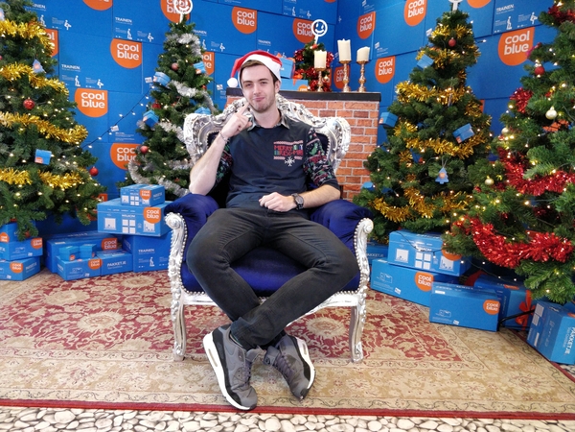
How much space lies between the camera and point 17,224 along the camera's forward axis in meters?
3.23

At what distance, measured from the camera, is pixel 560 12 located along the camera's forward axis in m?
2.34

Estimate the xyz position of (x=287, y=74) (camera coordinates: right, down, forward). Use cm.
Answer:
(0, -128, 400)

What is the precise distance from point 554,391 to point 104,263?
2.98 meters

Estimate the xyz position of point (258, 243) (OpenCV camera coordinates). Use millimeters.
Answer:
(-136, 127, 2047)

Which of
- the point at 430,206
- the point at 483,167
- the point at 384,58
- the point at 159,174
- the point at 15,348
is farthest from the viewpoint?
the point at 384,58

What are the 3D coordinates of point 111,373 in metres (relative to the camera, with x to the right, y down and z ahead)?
(-0.78, 0.70, 1.94)

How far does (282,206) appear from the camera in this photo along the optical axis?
2.06 m

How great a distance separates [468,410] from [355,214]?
94 centimetres

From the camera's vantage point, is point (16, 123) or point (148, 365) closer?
point (148, 365)

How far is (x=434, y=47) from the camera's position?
10.6 feet

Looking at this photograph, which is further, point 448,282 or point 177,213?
point 448,282

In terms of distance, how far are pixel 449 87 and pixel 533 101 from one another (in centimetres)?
87

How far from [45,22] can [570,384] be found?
489 centimetres

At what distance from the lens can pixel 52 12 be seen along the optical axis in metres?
4.14

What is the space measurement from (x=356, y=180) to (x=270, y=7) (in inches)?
102

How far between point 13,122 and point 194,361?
2291mm

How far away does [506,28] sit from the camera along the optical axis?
3.62 metres

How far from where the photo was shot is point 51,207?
3.32 m

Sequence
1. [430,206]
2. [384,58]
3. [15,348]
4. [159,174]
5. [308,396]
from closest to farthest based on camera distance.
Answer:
[308,396] < [15,348] < [430,206] < [159,174] < [384,58]

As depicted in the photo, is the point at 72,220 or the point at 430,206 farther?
the point at 72,220

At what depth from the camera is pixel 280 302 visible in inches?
68.6

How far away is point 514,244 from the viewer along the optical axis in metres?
2.34
